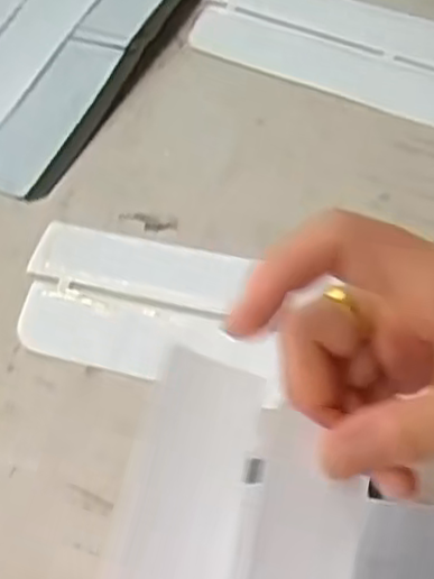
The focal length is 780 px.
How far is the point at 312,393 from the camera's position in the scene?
22.7 centimetres

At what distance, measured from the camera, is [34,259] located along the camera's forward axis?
0.368m

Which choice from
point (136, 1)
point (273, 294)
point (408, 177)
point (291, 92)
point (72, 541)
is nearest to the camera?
point (273, 294)

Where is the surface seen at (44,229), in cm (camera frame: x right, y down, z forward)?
(-8.2, -2.7, 38.0)

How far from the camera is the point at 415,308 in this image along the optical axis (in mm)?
218

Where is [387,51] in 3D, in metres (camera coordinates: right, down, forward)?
(0.089, -0.123, 0.427)

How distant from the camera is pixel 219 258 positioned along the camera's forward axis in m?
0.357

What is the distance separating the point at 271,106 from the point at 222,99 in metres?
0.028

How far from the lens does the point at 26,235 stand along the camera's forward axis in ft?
1.245

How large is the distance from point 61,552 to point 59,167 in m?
0.198

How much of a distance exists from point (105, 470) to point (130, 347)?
0.057m

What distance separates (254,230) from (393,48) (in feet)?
0.451

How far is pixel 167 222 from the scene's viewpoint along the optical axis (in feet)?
1.229

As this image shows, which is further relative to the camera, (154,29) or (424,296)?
(154,29)

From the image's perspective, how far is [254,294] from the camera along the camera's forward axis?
0.688 ft

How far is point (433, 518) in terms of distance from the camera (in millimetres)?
276

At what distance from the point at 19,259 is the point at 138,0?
0.178 metres

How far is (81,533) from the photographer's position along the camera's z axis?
0.950 ft

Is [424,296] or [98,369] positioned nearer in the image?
[424,296]

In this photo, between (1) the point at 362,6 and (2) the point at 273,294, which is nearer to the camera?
(2) the point at 273,294

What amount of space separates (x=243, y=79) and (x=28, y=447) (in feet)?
0.747

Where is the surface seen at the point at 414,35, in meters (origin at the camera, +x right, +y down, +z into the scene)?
(0.103, -0.130, 0.426)

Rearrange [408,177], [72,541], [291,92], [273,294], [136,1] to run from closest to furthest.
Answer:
[273,294], [72,541], [408,177], [291,92], [136,1]
